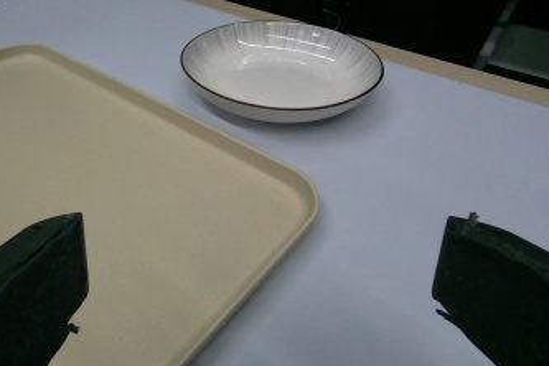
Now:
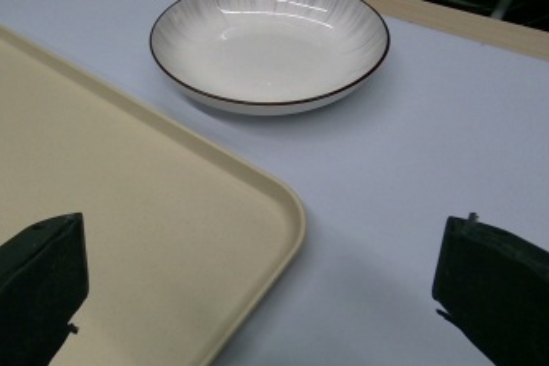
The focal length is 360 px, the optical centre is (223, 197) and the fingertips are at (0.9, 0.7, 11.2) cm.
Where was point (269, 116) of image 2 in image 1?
[282, 123]
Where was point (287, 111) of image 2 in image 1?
[297, 118]
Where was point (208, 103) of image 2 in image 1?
[229, 108]
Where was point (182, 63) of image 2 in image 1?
[205, 81]
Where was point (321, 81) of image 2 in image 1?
[326, 97]
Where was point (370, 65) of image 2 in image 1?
[367, 87]
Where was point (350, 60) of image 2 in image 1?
[350, 84]
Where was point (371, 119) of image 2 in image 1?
[369, 131]
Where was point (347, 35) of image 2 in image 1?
[347, 67]
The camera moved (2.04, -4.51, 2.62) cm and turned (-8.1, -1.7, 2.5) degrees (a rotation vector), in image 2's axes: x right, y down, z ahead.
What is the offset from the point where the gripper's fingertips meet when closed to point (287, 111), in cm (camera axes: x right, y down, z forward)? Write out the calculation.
Same point in image 1: (297, 118)
Lens distortion: small
Corrected for the turn = (297, 118) rotated by (8.1, 1.7, -2.5) degrees = (307, 58)
Shift in y = 58 - 111 = -53 px
Pixels from centre = 58 - 197 = -139 px
Depth = (focal length * move down - pixels from centre * move ahead) / shift = (360 * (-4.51) - (-139) * 2.62) / (-53) = (-1623.6 - (-364.18)) / (-53) = -1259.42 / (-53) = 23.8 cm
Right of the camera = (x - centre x) * depth / focal length = (287 - 223) * 23.8 / 360 = 4.2 cm
Down from the camera = (y - centre y) * depth / focal length = (111 - 197) * 23.8 / 360 = -5.7 cm
From the fingertips = (right, down, depth) - fingertips = (4.2, -5.7, 23.8) - (0.9, 0.7, 11.2) = (3.3, -6.4, 12.6) cm
Between the fingers? no
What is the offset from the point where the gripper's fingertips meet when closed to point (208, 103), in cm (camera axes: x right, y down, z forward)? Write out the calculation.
Same point in image 1: (229, 108)
Lens distortion: small
Corrected for the turn = (229, 108) rotated by (8.1, 1.7, -2.5) degrees = (235, 51)
Shift in y = 51 - 103 = -52 px
Pixels from centre = 51 - 197 = -146 px
Depth = (focal length * move down - pixels from centre * move ahead) / shift = (360 * (-4.51) - (-146) * 2.62) / (-52) = (-1623.6 - (-382.52)) / (-52) = -1241.08 / (-52) = 23.9 cm
Right of the camera = (x - centre x) * depth / focal length = (208 - 223) * 23.9 / 360 = -1.0 cm
Down from the camera = (y - centre y) * depth / focal length = (103 - 197) * 23.9 / 360 = -6.2 cm
From the fingertips = (right, down, depth) - fingertips = (-1.0, -6.2, 23.9) - (0.9, 0.7, 11.2) = (-1.9, -6.9, 12.7) cm
Between the fingers? no
